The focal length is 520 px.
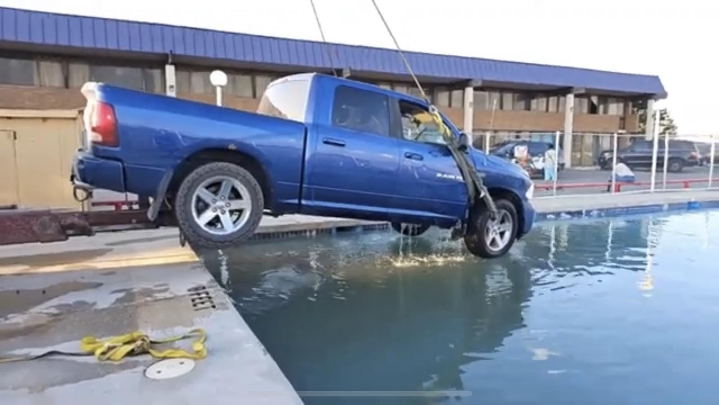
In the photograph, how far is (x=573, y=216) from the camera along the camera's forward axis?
39.1ft

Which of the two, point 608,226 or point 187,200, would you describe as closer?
point 187,200

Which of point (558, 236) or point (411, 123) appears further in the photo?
point (558, 236)

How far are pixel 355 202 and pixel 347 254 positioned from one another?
281 cm

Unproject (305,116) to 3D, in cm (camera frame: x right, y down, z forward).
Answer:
(-49, -77, 466)

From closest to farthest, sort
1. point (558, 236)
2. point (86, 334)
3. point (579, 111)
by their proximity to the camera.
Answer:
point (86, 334)
point (558, 236)
point (579, 111)

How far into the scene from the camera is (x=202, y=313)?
12.6ft

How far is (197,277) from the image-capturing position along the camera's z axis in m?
4.83

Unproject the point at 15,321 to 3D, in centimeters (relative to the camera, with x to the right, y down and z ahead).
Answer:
(-241, 84, 365)

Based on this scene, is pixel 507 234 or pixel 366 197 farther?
pixel 507 234

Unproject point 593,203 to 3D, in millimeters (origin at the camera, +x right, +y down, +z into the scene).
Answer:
(5742, 28, 12742)

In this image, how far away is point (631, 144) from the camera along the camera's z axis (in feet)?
69.1

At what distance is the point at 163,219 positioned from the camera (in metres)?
4.58

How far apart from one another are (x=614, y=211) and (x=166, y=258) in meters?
10.9

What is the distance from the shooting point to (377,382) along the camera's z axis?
365cm

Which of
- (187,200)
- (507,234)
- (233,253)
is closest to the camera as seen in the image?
(187,200)

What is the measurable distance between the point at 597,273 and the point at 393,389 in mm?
4213

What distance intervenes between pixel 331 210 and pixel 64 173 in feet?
15.5

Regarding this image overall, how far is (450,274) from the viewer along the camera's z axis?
6555 mm

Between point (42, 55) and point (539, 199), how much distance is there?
16.3 m

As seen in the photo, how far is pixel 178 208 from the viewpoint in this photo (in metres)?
4.18

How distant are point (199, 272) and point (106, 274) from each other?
0.86 metres

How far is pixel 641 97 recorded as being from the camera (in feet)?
93.6
